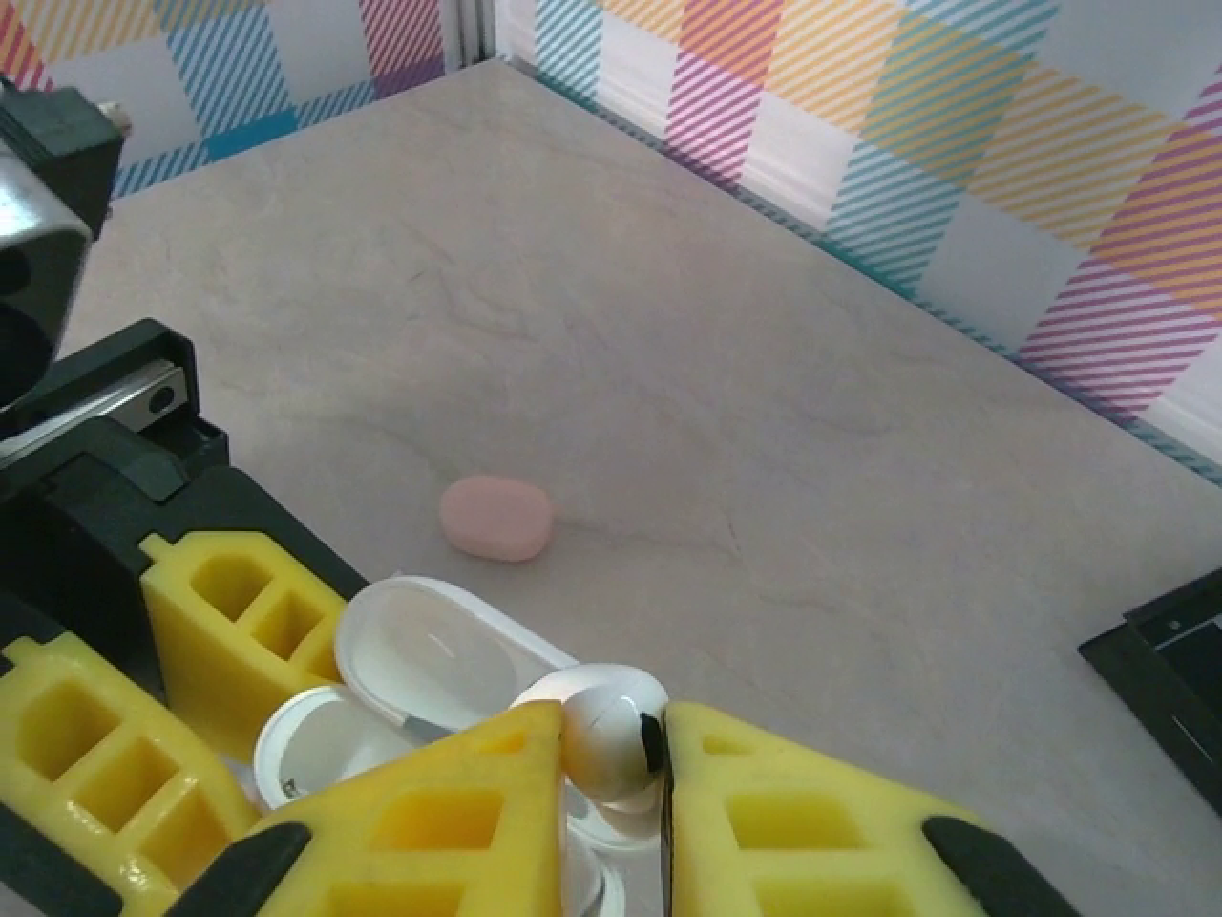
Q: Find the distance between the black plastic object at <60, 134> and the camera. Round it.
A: approximately 0.09 m
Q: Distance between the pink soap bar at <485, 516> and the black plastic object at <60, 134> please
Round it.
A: approximately 0.31 m
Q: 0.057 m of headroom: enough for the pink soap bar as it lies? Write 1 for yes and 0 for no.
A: 1
